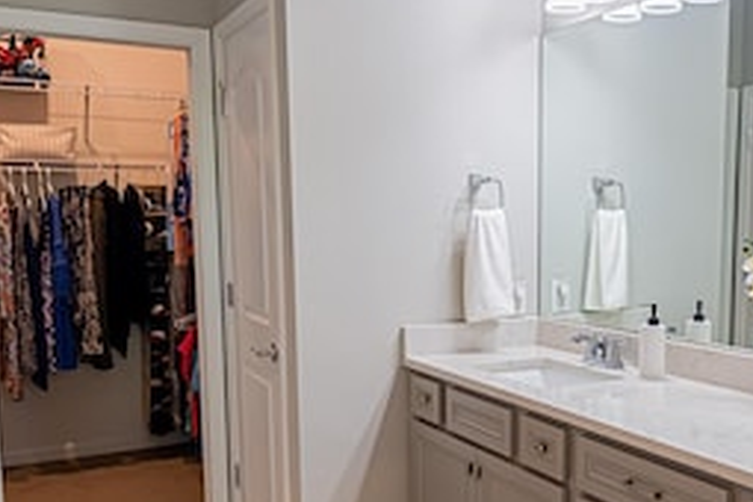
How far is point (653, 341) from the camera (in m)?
2.535
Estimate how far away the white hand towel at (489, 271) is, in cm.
285.0
